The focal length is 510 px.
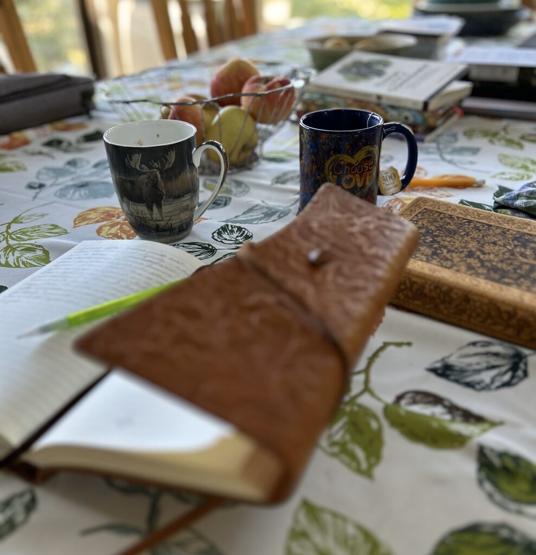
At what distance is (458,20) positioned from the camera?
1.26m

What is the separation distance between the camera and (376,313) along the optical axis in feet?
1.05

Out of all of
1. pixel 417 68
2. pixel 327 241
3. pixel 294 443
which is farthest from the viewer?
pixel 417 68

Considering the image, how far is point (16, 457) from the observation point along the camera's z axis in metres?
0.31

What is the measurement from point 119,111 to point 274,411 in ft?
2.80

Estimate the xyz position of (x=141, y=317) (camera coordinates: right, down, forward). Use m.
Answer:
(-0.07, 0.02, 0.28)

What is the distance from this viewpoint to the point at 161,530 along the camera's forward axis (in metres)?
0.27

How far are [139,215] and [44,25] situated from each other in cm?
216

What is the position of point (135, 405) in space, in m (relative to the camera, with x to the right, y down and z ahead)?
(-0.08, 0.08, 0.31)

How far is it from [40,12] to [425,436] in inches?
97.3

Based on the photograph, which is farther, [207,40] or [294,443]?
[207,40]

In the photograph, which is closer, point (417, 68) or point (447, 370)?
point (447, 370)

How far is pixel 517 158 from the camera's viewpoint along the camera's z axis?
75 cm

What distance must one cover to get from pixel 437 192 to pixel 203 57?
2.94ft

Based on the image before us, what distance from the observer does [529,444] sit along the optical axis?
1.09 ft

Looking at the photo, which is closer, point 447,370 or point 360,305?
point 360,305

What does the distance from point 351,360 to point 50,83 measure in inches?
33.1

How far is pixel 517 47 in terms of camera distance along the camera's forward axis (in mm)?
1139

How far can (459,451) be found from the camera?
1.08 ft

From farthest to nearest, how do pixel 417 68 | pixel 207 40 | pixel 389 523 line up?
pixel 207 40 > pixel 417 68 > pixel 389 523

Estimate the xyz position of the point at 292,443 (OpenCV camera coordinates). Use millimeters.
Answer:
(11, 79, 240)

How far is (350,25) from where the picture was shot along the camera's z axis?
5.23 ft

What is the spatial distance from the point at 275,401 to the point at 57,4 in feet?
8.15
